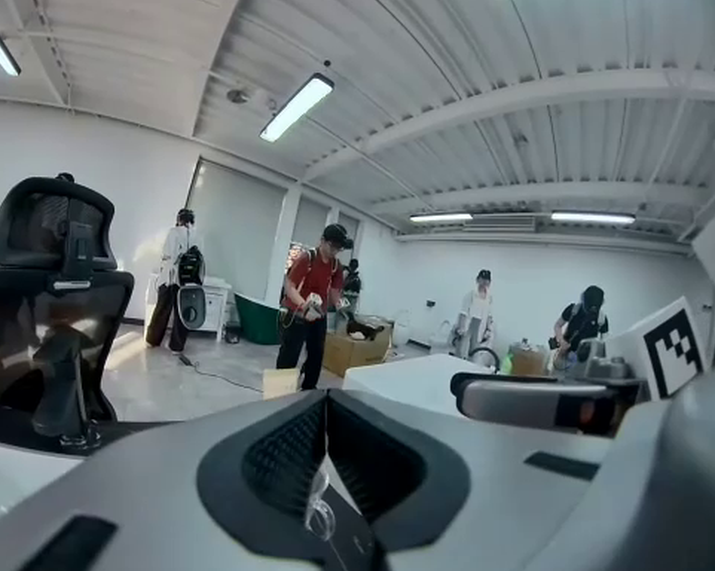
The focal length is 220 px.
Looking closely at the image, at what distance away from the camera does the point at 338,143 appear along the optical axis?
107.10 inches

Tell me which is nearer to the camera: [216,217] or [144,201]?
[144,201]

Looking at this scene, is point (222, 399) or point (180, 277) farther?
point (180, 277)

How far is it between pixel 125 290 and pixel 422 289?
194.94 inches

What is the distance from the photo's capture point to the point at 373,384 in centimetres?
124.8

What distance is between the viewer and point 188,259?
1902 millimetres

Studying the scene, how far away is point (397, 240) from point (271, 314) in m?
3.45

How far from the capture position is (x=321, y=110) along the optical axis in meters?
2.08

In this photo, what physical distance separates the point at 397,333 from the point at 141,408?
14.771 ft

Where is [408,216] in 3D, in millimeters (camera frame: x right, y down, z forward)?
(1064, -1426, 4542)

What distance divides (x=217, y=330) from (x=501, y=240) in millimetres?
4924

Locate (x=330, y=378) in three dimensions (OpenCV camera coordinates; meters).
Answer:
(-0.290, 1.068, 2.450)

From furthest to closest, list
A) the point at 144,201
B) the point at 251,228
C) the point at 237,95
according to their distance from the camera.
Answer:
the point at 251,228, the point at 144,201, the point at 237,95

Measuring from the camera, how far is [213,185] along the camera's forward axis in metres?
2.80

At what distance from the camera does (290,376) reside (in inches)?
10.66

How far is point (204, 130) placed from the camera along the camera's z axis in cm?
235.9

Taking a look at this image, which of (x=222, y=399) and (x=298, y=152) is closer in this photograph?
(x=222, y=399)

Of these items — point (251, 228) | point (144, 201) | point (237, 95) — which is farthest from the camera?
point (251, 228)

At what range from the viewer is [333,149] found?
9.426 feet

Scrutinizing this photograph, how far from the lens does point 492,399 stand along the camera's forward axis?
4.96 inches

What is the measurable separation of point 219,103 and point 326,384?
11.428 ft

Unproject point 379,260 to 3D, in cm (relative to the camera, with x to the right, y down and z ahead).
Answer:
(50.1, -54.5, 499.5)

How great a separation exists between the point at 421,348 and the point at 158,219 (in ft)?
17.22
